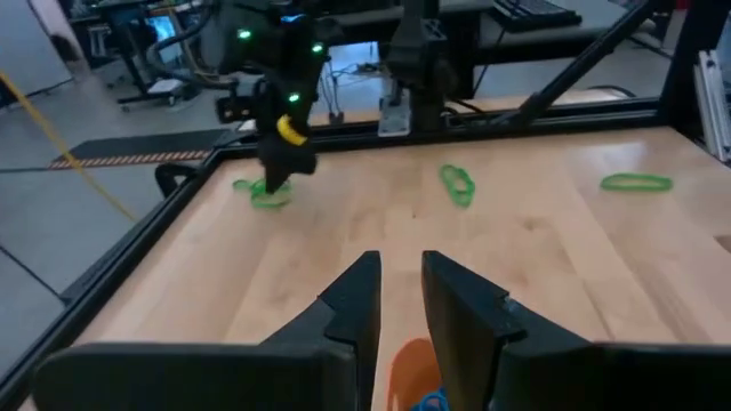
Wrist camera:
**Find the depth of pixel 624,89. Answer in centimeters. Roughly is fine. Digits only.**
65

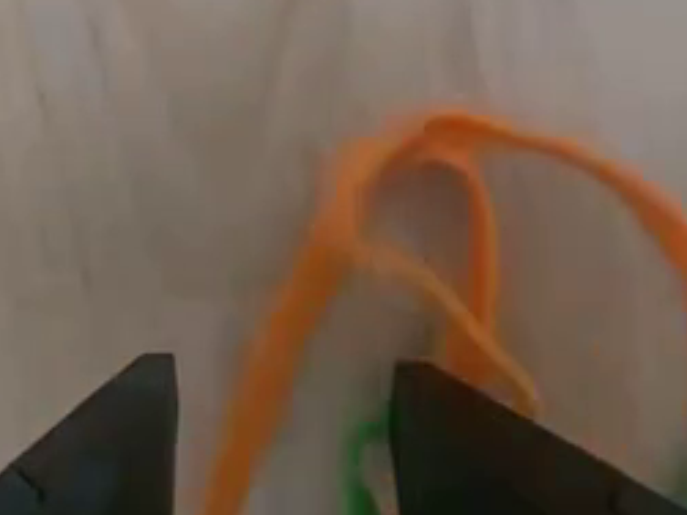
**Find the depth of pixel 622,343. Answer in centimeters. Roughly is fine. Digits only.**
11

